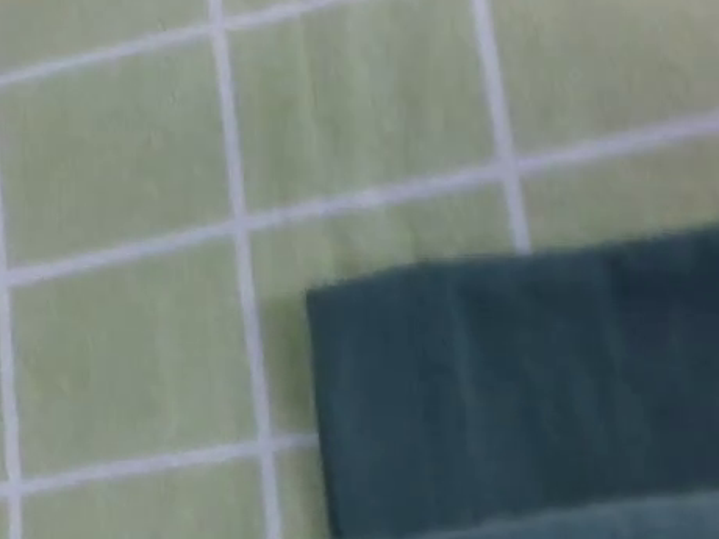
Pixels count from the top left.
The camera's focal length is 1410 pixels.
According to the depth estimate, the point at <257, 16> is 259 millimeters from the camera.
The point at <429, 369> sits 231 millimeters from the camera.
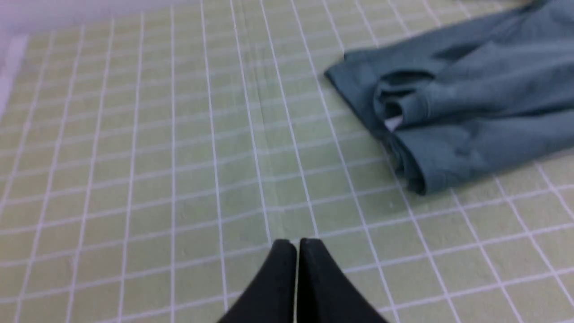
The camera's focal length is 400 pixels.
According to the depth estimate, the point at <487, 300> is 341 millimeters from the camera.
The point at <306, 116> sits 490 millimeters from the camera.
